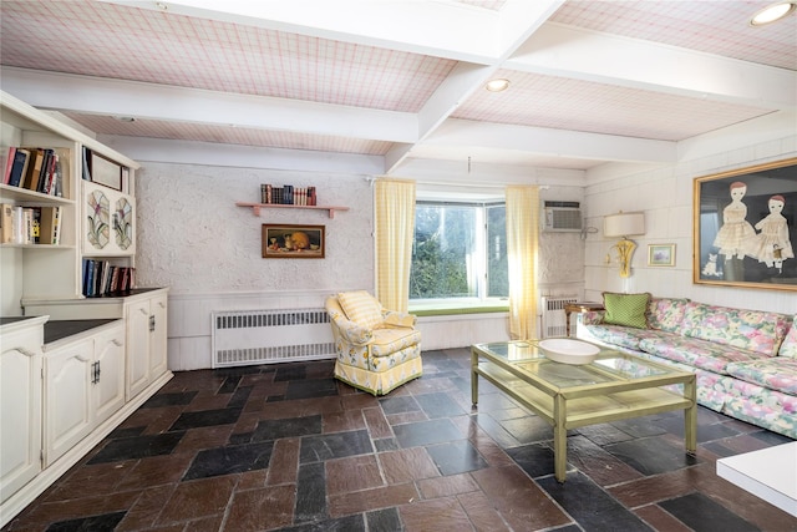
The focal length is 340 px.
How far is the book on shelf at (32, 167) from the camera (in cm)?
209.4
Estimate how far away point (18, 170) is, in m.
2.011
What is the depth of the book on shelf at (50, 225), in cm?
227.1
